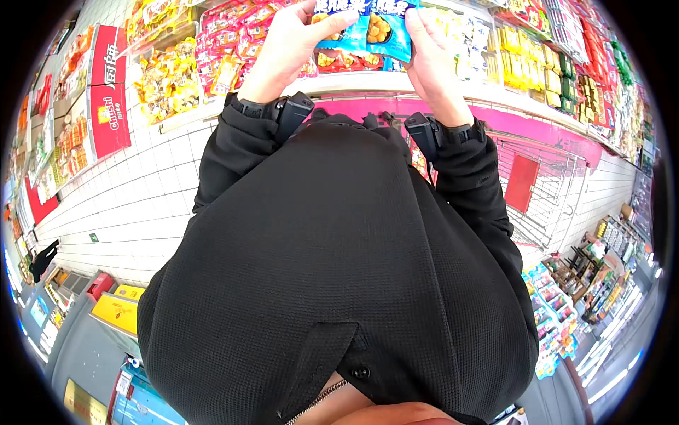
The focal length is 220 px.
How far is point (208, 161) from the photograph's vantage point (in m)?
0.240

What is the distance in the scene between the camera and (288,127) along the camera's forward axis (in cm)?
24.9

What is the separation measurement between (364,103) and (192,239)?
131.4 cm

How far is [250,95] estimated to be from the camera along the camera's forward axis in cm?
19.8

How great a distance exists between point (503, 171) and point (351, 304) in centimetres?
117.1

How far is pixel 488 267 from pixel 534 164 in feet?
3.280

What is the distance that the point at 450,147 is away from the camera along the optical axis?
0.803 ft

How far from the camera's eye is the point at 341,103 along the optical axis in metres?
1.193

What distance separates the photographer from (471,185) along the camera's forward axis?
245 mm

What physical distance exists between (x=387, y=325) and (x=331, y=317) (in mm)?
38

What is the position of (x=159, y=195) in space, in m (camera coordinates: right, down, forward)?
(-1.512, -0.162, 1.408)

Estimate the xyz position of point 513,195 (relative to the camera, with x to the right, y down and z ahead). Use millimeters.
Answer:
(891, -91, 823)

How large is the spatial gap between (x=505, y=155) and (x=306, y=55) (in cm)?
112.9

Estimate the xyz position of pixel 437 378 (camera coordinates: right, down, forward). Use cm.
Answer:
(6.4, 10.5, 9.8)

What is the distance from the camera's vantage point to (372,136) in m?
0.313

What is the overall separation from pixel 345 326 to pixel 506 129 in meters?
1.967

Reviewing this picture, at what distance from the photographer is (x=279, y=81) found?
199 mm

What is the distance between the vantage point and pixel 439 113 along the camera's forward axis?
0.731ft
